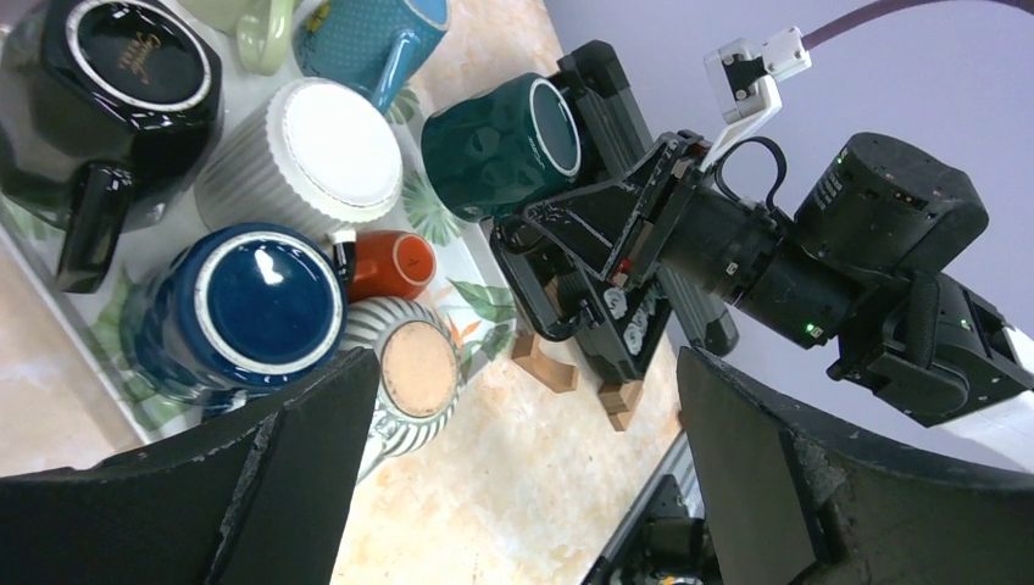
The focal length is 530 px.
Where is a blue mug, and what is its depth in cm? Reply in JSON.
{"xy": [231, 328], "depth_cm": 23.5}
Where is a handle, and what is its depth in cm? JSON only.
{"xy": [101, 198], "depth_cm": 21.8}
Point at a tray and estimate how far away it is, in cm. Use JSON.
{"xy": [468, 295], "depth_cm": 48.2}
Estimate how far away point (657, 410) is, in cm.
71.3
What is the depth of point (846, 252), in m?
0.269
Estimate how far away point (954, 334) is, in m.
0.279
